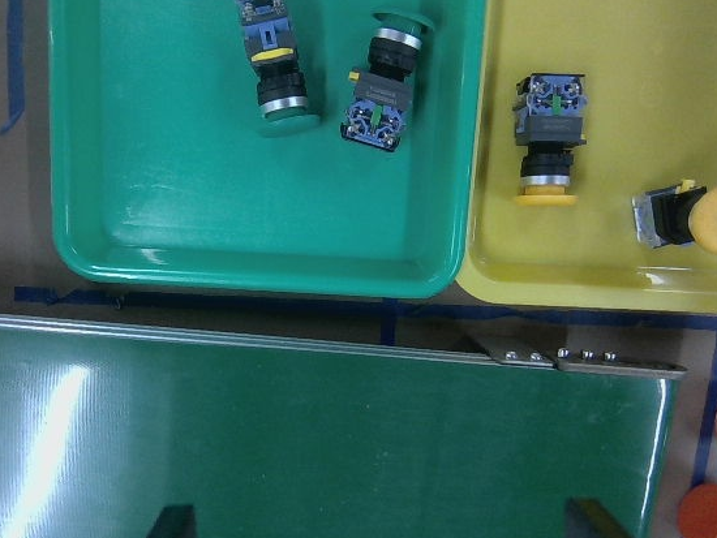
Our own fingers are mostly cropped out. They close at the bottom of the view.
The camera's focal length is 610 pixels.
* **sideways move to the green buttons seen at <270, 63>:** left 4.7 cm
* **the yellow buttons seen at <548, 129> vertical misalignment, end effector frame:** up 13.5 cm
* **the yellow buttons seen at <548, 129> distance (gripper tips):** 28.3 cm
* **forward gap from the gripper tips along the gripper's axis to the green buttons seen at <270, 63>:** 20.1 cm
